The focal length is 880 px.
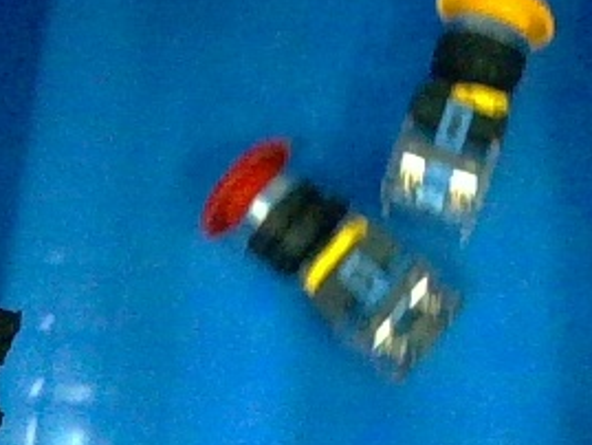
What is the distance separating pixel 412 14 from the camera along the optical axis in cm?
31.5

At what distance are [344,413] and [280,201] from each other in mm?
68

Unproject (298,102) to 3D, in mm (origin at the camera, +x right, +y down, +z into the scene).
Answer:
(1, -43, 307)

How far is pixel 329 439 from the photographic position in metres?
0.272

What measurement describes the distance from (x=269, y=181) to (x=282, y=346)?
5.3cm

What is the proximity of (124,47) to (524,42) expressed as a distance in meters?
0.144

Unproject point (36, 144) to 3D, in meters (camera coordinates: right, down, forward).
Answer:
(-0.092, -0.028, 0.311)

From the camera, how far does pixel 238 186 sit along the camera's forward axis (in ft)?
0.876

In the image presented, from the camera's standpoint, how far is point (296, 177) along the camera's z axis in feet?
0.888

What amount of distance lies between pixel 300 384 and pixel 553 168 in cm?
11.0

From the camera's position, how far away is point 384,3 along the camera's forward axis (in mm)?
320

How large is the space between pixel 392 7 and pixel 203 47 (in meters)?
0.071

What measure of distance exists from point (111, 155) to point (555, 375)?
0.164 meters

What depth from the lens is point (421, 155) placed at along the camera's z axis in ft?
0.877

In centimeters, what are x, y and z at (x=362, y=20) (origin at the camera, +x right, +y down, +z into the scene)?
(2.4, -7.4, 31.8)

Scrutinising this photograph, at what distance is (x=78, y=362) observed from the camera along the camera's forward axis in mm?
283

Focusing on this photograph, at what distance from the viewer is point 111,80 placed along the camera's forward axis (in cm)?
31.8

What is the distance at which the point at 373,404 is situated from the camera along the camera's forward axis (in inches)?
10.79
